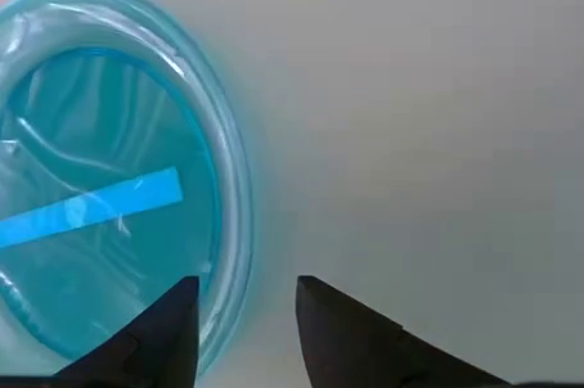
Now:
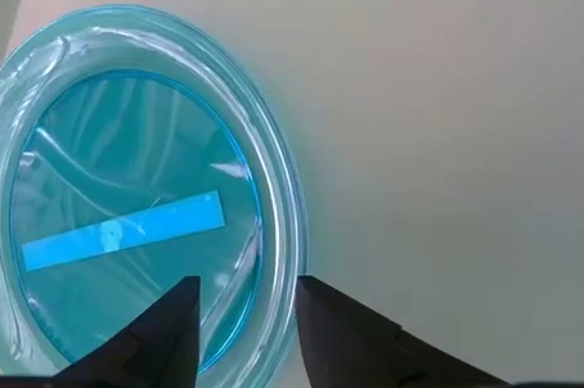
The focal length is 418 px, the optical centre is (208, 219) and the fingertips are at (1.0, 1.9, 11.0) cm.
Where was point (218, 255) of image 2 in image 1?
[177, 230]
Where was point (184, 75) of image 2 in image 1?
[146, 54]
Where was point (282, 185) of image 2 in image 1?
[237, 163]
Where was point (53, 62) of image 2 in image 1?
[16, 40]
